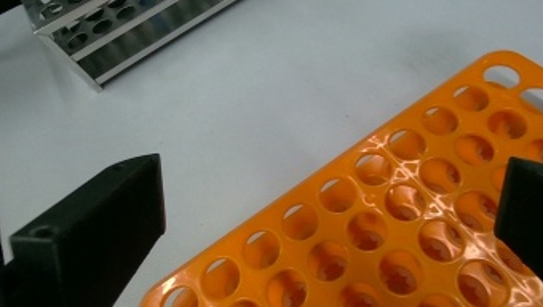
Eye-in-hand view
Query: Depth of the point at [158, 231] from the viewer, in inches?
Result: 3.7 inches.
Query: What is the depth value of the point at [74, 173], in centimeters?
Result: 28.8 centimeters.
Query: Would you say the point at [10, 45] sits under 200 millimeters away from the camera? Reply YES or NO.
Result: NO.
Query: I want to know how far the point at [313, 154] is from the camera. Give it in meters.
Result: 0.240 meters.
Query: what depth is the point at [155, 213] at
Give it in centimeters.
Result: 9.3 centimeters.
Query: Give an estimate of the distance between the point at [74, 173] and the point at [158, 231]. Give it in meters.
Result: 0.232 meters.
